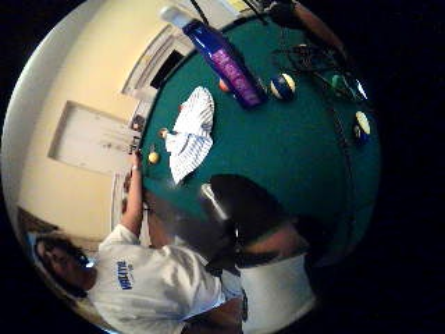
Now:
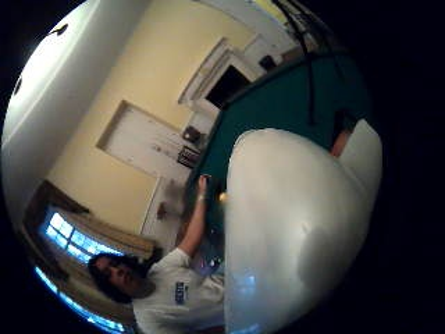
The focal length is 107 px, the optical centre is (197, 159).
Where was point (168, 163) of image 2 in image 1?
[121, 158]
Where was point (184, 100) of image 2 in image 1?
[128, 90]
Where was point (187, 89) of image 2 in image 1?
[130, 78]
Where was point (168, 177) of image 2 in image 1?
[124, 172]
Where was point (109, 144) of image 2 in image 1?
[59, 151]
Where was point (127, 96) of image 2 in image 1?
[71, 96]
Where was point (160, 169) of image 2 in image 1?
[114, 166]
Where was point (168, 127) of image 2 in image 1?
[115, 120]
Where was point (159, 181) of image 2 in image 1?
[115, 179]
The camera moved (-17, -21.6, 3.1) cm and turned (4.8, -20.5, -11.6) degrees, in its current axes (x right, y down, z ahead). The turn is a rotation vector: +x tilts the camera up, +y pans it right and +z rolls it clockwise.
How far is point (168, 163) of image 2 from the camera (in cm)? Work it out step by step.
In image 1: (121, 158)
Lens distortion: too large to triangulate
Estimated depth ≈ 300.2 cm
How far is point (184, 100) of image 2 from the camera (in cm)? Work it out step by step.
In image 1: (128, 90)
Lens distortion: too large to triangulate
Estimated depth ≈ 269.8 cm
